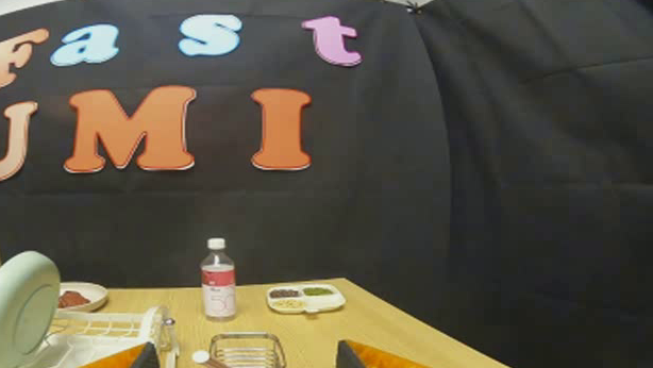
The small dish located at (x=82, y=296) lies at roughly 59 cm from the camera.
Looking at point (x=117, y=104) and point (x=78, y=329), what sits nearer the lens is point (x=78, y=329).
Looking at point (x=281, y=301) and the pale green plate located at (x=14, y=310), what sits nearer the lens is the pale green plate located at (x=14, y=310).
Comparing how far point (x=220, y=248) and point (x=106, y=60) are from the camera, the nearer is point (x=220, y=248).
A straight line from the pale green plate located at (x=14, y=310) to the small dish located at (x=82, y=296) would be 45 cm long.
